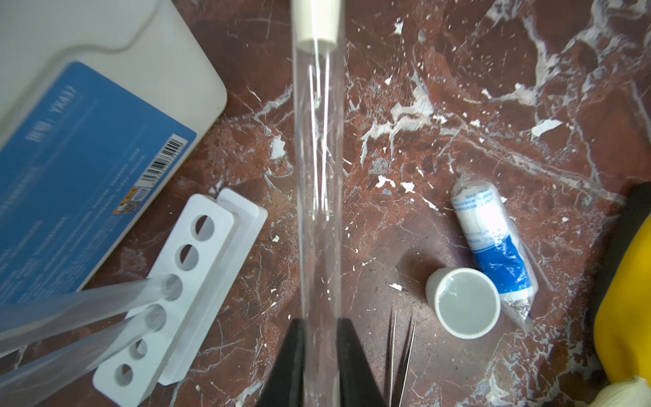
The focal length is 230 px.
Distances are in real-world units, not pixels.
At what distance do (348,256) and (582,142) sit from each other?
0.230 m

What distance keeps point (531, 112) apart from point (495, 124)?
3.4 centimetres

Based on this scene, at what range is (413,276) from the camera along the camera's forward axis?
200mm

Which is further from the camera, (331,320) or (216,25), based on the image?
(216,25)

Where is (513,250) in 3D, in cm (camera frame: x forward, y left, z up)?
(17.0, -14.1, -3.3)

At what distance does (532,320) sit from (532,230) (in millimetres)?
72

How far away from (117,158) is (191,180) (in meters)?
0.068

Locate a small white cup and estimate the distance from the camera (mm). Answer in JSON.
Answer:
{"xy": [463, 303], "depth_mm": 175}

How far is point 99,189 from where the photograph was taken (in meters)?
0.149

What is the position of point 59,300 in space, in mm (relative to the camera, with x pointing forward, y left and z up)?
(97, 112, -39)

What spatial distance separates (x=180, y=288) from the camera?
15.9 centimetres

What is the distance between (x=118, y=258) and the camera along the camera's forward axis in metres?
0.210

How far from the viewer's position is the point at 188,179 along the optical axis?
213mm

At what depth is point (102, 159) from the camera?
0.138 meters

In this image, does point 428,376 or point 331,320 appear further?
point 428,376

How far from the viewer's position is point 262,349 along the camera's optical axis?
200 mm

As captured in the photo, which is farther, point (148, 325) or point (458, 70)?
point (458, 70)

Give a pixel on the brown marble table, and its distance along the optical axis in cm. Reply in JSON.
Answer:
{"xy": [493, 88], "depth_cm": 21.0}

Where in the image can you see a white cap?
[317,24]

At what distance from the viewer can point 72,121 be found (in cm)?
11.2
